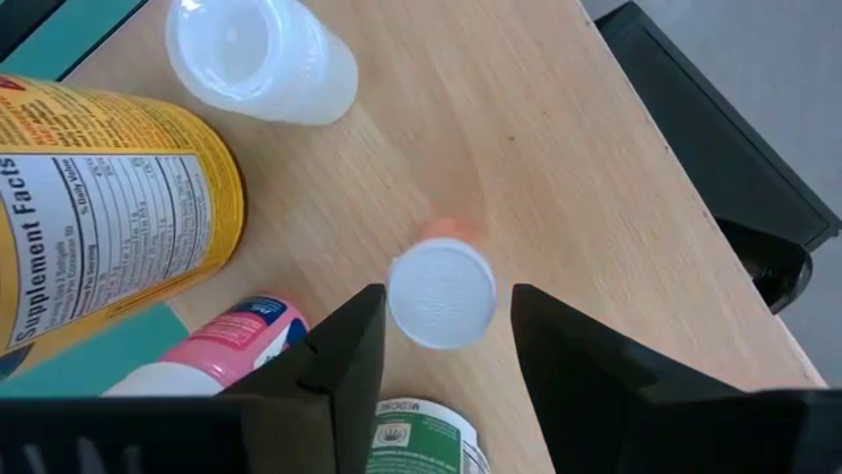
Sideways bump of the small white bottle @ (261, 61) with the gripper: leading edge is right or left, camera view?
left

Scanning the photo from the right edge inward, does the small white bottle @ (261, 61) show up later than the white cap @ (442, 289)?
yes

